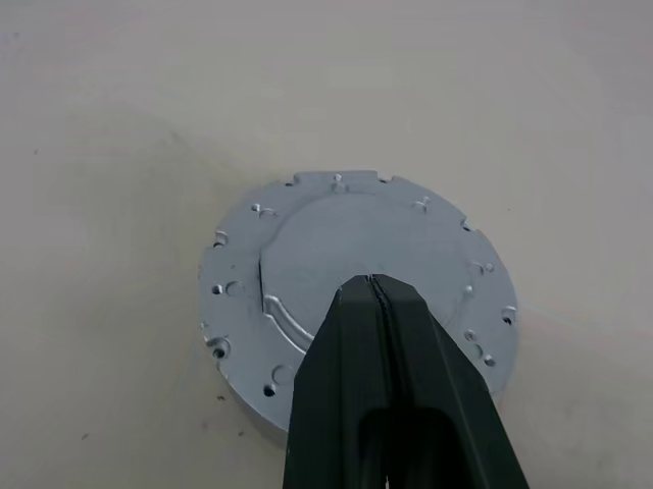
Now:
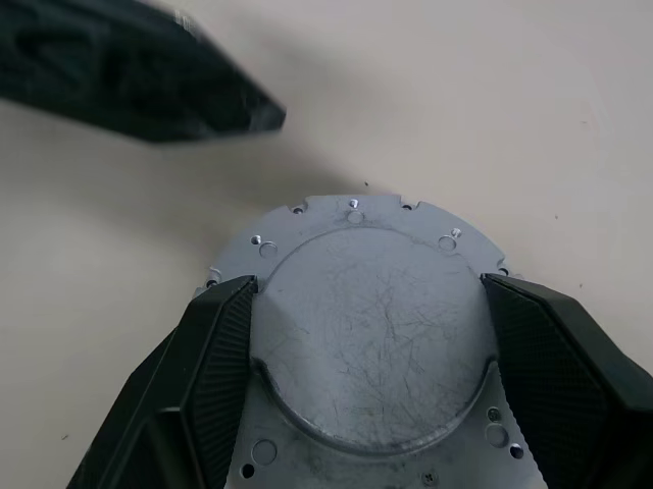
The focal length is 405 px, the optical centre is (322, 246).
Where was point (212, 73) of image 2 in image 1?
moved
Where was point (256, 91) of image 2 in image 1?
moved
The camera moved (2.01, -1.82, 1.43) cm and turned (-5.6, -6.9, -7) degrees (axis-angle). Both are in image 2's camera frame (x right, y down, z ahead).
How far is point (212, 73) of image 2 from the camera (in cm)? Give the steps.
Same point in image 1: it moved, so can't triangulate
Depth ≈ 8.6 cm
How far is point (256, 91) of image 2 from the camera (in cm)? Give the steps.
Same point in image 1: it moved, so can't triangulate
Depth ≈ 9.2 cm
